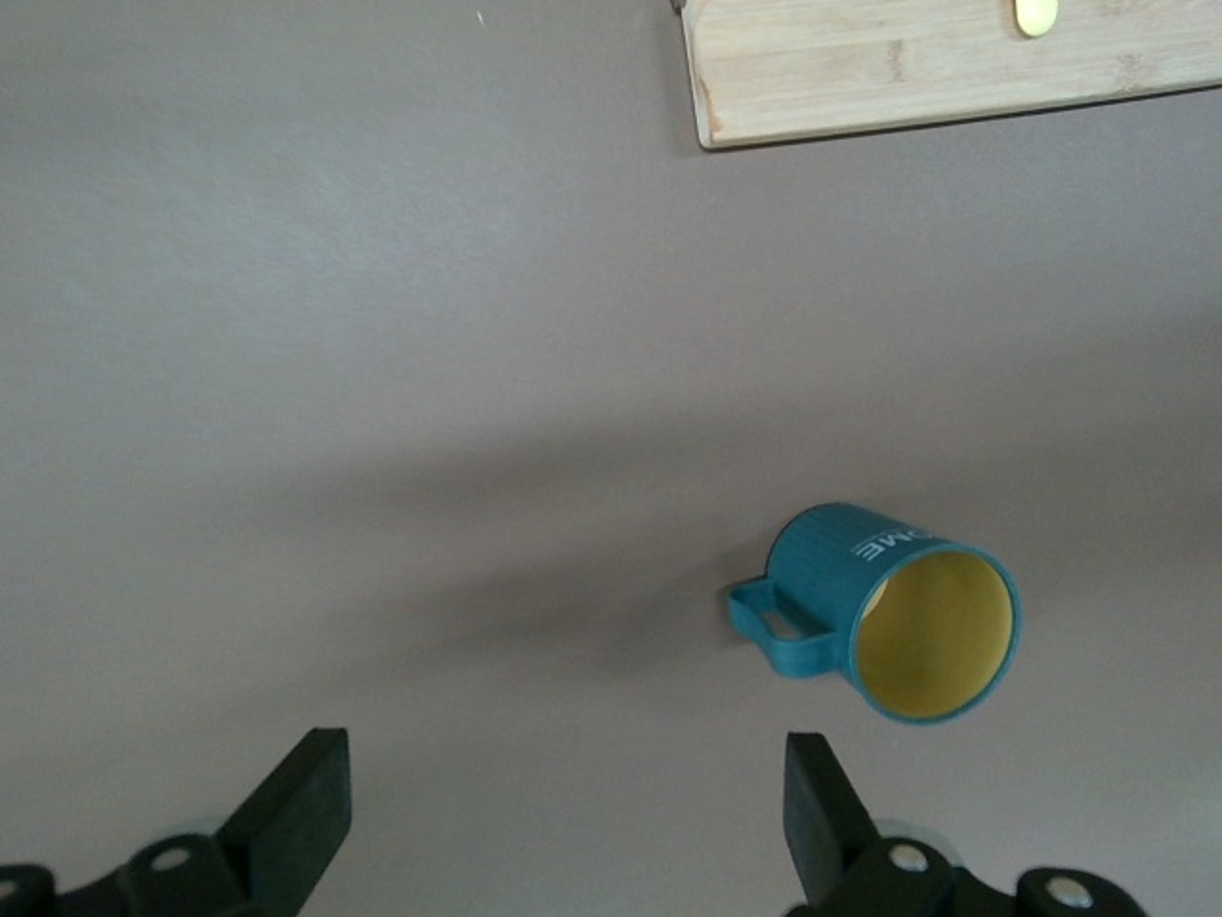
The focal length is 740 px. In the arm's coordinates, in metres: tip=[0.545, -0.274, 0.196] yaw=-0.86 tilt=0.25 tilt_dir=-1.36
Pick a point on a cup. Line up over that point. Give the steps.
Cup: at (867, 597)
Where the gripper would land: (503, 515)
Offset right in the image ≈ 0.138 m
Offset up in the image ≈ -0.020 m
Image right, in the arm's axes = (cos(yaw), sin(yaw)) = (cos(-0.86), sin(-0.86)) = (0.652, -0.758)
Image up, in the arm's axes = (-sin(yaw), cos(yaw)) = (0.758, 0.652)
Move = offset right · image right + offset up · image up = 0.138 · (0.652, -0.758) + (-0.020) · (0.758, 0.652) = (0.075, -0.118) m
New position = tip + move = (0.545, -0.274) + (0.075, -0.118) = (0.620, -0.392) m
Distance to move = √(0.075² + (-0.118)²) = 0.140 m
Lined up to begin with (within 0.02 m)? 0.140 ≥ 0.02, so no
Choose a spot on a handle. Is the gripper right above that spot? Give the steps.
Handle: at (799, 648)
Where the gripper would land: (503, 515)
Offset right in the image ≈ 0.115 m
Offset up in the image ≈ -0.046 m
Image right, in the arm's axes = (cos(yaw), sin(yaw)) = (cos(-0.86), sin(-0.86)) = (0.652, -0.758)
Image up, in the arm's axes = (-sin(yaw), cos(yaw)) = (0.758, 0.652)
Move = offset right · image right + offset up · image up = 0.115 · (0.652, -0.758) + (-0.046) · (0.758, 0.652) = (0.040, -0.117) m
New position = tip + move = (0.545, -0.274) + (0.040, -0.117) = (0.585, -0.391) m
Distance to move = √(0.040² + (-0.117)²) = 0.124 m
Lined up (within 0.02 m)? 0.124 ≥ 0.02, so no
